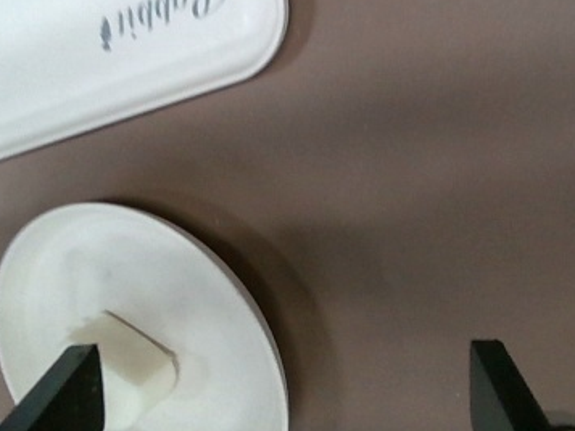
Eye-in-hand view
the bun @ x=142, y=359 side relative to gripper (left/right) - left
measured fingertip distance to the plate @ x=231, y=398 - 20 cm
distance camera to the bun @ x=142, y=359 - 35 cm
